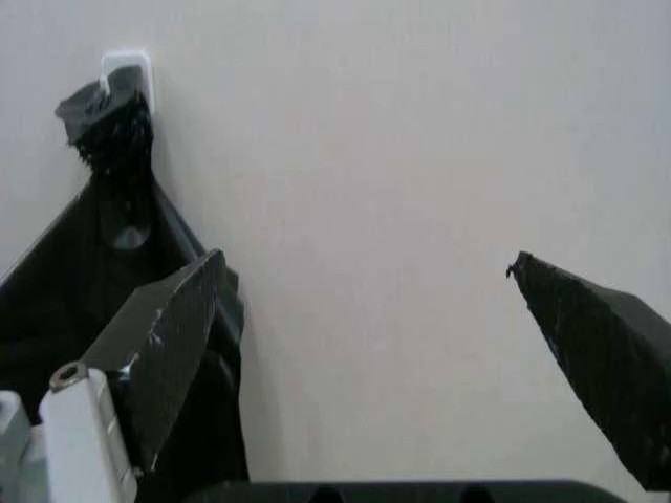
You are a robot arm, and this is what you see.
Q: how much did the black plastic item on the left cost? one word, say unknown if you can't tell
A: unknown
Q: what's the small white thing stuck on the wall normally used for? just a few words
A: hanging things up
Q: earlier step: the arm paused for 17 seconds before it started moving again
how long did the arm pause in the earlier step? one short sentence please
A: it paused for 17 seconds.
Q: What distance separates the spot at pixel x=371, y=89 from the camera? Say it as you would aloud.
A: Thirty-four centimetres
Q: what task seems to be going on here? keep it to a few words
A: hanging up or removing a black bag
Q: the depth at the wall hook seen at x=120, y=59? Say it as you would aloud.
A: Thirty-four centimetres
